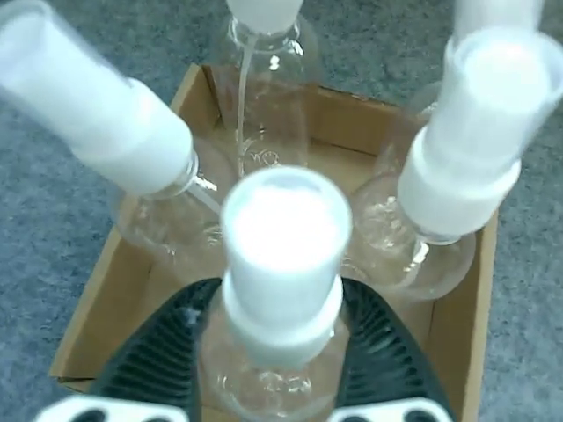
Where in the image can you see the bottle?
(281,229)

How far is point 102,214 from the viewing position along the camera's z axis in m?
0.206

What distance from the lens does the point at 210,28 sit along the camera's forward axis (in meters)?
0.255

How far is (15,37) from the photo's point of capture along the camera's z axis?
0.065 meters

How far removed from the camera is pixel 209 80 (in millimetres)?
200

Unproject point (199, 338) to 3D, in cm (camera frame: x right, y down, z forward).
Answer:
(-2.2, 3.0, 9.4)

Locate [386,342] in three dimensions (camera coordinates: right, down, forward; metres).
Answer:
(0.022, 0.030, 0.091)

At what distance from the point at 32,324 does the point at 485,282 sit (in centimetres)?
20.1

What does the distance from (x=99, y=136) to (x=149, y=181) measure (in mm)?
17

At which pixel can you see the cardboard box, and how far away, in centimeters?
(98,308), 15.4 centimeters

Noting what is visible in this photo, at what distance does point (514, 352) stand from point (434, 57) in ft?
0.583

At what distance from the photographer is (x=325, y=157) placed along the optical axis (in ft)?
0.729

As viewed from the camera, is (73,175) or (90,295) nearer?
(90,295)

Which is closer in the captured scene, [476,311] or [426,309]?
[476,311]

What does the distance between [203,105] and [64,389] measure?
0.487ft

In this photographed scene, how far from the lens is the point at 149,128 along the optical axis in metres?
0.086

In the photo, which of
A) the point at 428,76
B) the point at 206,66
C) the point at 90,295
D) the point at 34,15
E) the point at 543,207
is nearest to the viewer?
the point at 34,15

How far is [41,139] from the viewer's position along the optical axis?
22.1 cm

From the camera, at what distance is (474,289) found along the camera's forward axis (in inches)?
6.25
